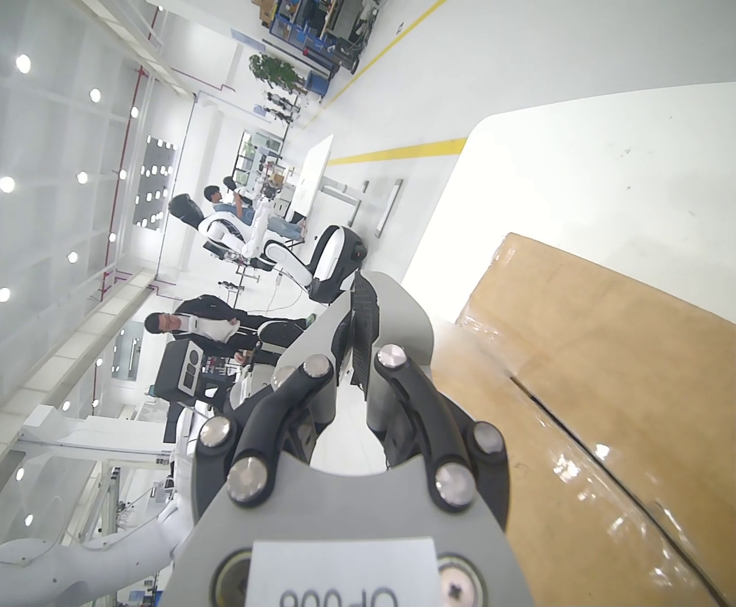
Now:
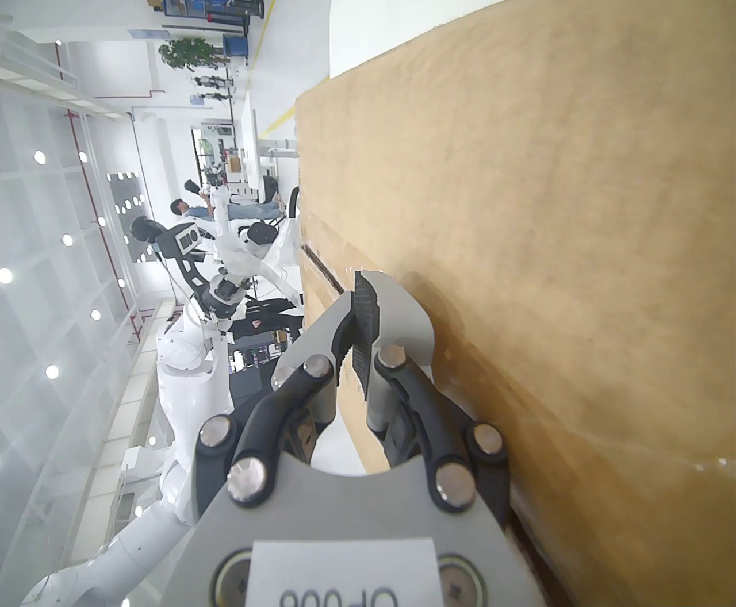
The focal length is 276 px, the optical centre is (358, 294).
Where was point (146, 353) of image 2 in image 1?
[103, 314]
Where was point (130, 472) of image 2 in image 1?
[31, 429]
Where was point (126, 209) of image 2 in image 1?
[151, 173]
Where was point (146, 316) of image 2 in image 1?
[120, 278]
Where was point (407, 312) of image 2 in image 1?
moved
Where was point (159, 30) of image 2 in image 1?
[258, 42]
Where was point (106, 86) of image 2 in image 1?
[184, 63]
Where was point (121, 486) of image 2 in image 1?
[16, 441]
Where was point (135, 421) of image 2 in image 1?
[61, 378]
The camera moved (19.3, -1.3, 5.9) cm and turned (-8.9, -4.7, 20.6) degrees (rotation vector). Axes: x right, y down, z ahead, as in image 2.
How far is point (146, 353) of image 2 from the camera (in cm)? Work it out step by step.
Match in image 1: (103, 314)
Lens distortion: too large to triangulate
Depth by eye ≈ 608.8 cm
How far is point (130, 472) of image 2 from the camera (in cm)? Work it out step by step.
Match in image 1: (31, 429)
Lens distortion: too large to triangulate
Depth by eye ≈ 442.1 cm
